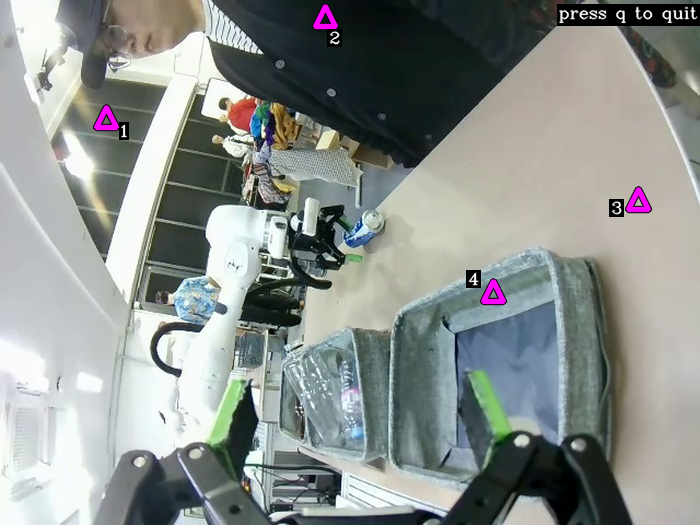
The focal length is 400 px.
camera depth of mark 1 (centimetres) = 535.3
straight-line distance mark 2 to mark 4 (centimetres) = 44.1
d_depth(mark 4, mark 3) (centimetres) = 13.9
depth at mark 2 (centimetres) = 48.7
